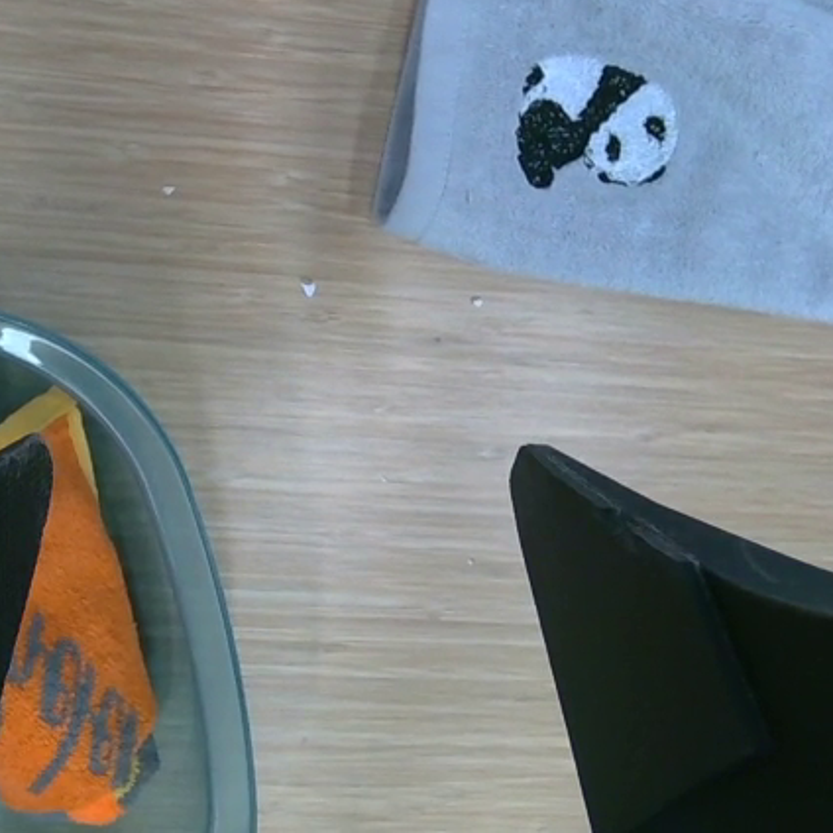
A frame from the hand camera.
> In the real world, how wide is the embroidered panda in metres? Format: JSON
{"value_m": 0.043}
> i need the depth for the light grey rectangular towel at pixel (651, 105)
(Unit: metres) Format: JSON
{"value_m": 0.286}
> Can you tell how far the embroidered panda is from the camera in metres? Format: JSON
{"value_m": 0.285}
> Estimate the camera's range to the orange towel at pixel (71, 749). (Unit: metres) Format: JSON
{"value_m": 0.259}
